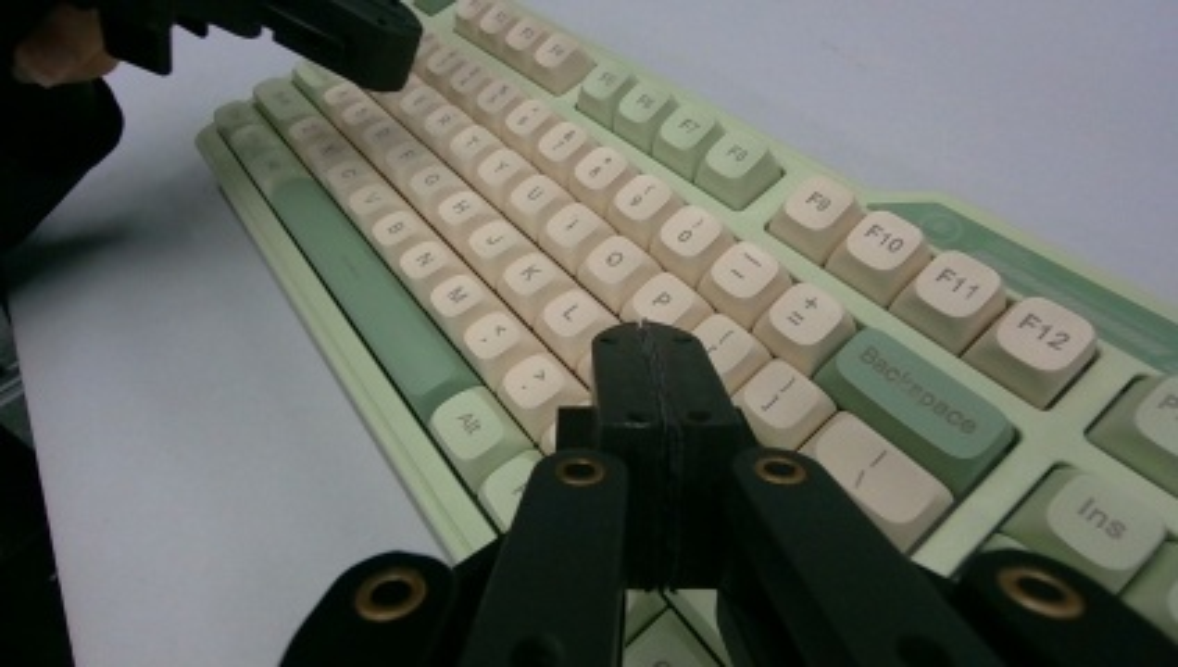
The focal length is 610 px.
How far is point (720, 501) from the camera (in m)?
0.073
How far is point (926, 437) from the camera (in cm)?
11.7
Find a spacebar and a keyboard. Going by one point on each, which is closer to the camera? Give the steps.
Spacebar: at (426, 368), depth ≈ 15.4 cm
Keyboard: at (526, 201), depth ≈ 17.9 cm
Depths: 15.4 < 17.9
Closer to the camera: spacebar
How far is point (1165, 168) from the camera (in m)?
0.183
